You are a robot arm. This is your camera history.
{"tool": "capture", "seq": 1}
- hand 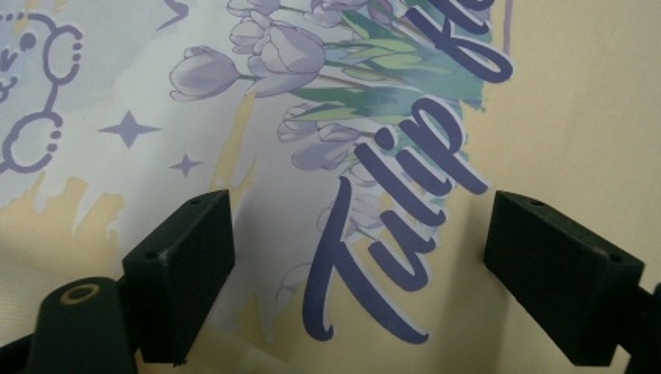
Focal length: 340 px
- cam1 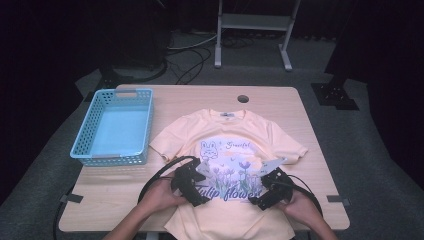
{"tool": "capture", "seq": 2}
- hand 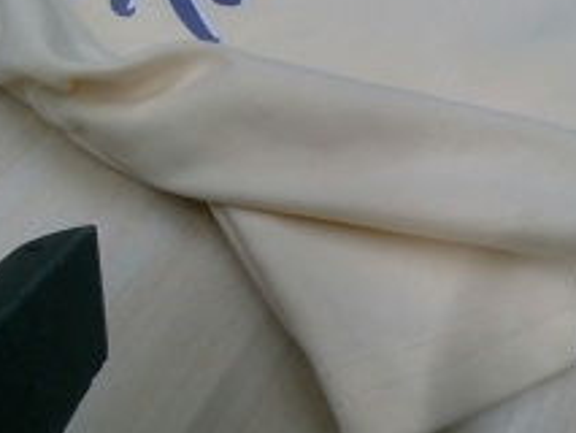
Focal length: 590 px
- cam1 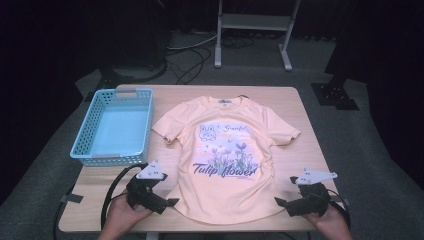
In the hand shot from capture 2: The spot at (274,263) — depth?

Maybe 14 cm.

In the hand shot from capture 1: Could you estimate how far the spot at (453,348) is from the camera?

It's roughly 9 cm from the lens.

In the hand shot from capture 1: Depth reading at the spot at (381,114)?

12 cm.

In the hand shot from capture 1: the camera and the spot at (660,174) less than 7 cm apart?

No

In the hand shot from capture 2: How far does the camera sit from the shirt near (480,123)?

It's about 15 cm away.

